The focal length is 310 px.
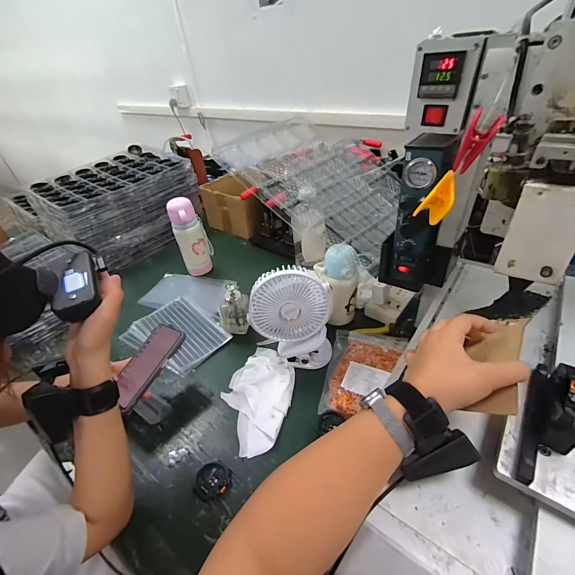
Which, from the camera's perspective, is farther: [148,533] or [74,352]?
[148,533]

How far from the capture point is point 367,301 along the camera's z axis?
72.8 centimetres

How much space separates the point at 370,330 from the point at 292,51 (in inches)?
40.55

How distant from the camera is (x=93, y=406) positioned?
352 millimetres

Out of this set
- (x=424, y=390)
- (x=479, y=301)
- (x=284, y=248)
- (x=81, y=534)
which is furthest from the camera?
(x=284, y=248)

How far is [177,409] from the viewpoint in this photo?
553 mm

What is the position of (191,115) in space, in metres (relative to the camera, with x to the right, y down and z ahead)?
(-0.452, -0.798, 1.479)

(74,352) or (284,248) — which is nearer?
(74,352)

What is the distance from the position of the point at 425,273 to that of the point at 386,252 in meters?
0.079

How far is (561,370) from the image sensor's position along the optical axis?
0.314 meters

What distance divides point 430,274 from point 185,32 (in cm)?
139.9

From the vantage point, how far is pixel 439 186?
0.385 meters

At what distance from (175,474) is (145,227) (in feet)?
2.604

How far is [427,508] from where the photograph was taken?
0.286 metres

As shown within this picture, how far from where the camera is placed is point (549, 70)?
0.298 meters

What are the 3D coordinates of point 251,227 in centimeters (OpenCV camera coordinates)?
(-12.0, -19.1, 101.9)

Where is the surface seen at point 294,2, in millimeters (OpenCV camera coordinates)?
(21, -903, 1028)

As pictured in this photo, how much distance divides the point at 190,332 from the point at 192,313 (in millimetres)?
65

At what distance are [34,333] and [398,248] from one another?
0.803 m

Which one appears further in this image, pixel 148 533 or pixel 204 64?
pixel 204 64

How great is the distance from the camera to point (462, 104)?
40.8cm

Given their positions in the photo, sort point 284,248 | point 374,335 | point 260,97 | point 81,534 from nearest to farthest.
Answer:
point 81,534 < point 374,335 < point 284,248 < point 260,97

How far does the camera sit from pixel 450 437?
286 mm
